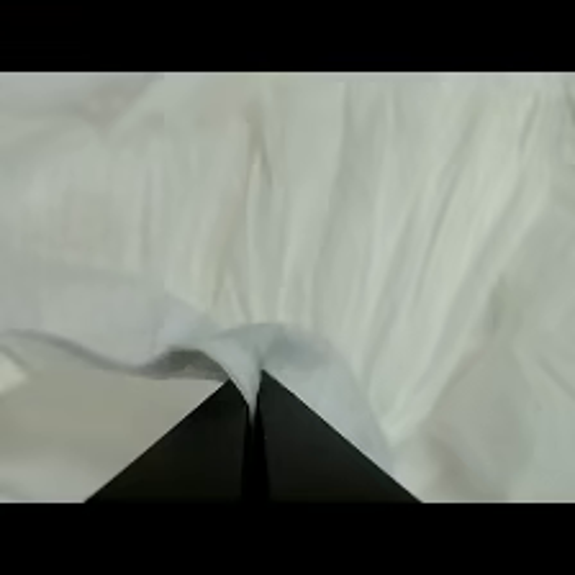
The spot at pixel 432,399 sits 332 mm from the camera.
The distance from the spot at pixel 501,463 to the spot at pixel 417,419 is 48 mm.
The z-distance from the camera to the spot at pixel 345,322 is 336 mm.
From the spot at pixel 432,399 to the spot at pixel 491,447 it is 40 mm.
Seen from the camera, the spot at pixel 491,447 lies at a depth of 309 mm.
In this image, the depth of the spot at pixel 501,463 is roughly 304 mm.
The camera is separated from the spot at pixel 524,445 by 301 mm.
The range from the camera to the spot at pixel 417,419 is 331 mm.
